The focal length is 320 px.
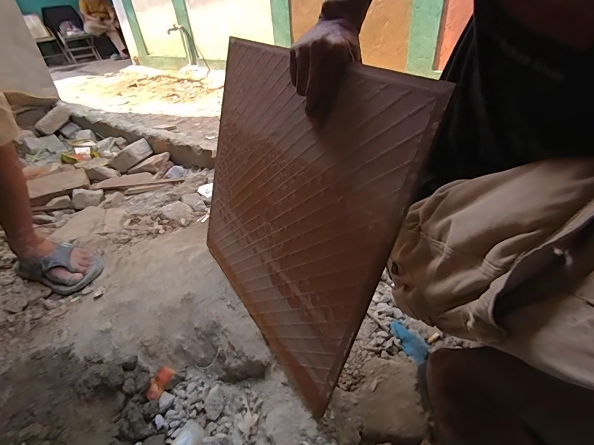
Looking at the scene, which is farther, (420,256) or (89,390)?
(89,390)

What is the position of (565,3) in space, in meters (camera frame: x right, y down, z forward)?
(0.146, -0.118, 0.175)

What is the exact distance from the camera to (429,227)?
1.055 ft

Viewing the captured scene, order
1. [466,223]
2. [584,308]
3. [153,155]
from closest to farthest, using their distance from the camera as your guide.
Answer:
[584,308], [466,223], [153,155]

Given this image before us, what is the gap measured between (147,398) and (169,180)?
844mm

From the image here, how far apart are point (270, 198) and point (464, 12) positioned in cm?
229.6

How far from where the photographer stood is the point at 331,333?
17.27 inches

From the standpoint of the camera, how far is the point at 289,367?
541 millimetres

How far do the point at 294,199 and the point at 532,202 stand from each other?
31.3 centimetres

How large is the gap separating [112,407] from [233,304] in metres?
0.264

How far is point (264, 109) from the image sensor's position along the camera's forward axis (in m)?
0.540

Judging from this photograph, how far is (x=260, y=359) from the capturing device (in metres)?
0.594

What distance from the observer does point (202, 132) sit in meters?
2.288

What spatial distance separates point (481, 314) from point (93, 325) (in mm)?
700

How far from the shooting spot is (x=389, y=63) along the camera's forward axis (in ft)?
8.041

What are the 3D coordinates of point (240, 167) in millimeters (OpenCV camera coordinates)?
(-110, -108, 627)

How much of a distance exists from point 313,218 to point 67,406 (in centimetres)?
52.1

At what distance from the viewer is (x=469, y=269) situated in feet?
0.907

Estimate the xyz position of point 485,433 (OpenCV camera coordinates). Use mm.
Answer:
(219, 246, 375)

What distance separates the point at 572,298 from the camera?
0.181 metres

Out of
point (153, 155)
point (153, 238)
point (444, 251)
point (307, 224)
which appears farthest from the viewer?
point (153, 155)

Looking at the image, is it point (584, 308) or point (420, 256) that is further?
point (420, 256)

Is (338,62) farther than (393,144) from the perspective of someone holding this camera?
Yes
